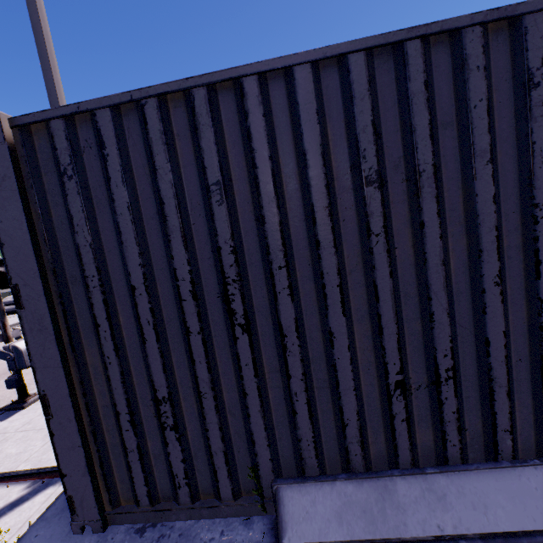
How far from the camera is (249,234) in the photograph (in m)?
1.56

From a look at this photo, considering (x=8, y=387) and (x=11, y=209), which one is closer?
(x=11, y=209)

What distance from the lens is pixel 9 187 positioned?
5.11 ft

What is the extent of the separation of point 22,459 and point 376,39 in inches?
306

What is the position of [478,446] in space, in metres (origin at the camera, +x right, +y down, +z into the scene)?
(1.23, 1.04, 1.60)

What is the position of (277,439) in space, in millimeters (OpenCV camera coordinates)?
(40, 1048, 1698)

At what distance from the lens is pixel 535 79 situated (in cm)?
133

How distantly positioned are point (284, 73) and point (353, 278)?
3.84 ft

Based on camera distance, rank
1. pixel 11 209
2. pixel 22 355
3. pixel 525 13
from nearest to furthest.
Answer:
pixel 525 13 → pixel 11 209 → pixel 22 355

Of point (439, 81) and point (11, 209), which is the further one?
point (11, 209)

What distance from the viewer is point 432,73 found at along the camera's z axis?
140 cm

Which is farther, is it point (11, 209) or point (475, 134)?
point (11, 209)

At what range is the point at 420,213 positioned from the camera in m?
1.45

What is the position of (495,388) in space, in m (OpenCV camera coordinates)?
(1.26, 0.66, 1.53)

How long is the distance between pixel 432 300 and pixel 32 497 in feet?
19.9

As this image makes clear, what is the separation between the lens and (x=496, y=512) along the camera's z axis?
1.45 m

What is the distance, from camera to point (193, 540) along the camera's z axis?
1.64m

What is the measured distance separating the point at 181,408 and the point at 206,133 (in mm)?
1655

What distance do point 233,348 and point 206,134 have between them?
123 cm

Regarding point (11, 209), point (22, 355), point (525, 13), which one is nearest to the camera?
point (525, 13)

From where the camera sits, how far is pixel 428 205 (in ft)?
4.73

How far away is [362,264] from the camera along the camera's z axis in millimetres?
1532

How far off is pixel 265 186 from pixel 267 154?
166 millimetres
